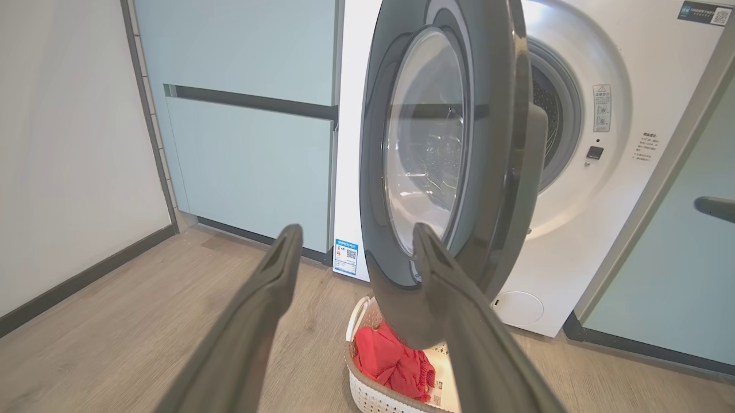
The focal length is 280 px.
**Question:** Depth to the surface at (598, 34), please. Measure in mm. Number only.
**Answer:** 426

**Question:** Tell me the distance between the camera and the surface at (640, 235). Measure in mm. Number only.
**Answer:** 526

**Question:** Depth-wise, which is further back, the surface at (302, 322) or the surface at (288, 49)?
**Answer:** surface at (302, 322)

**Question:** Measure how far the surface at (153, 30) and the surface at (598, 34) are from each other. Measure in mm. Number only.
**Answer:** 971

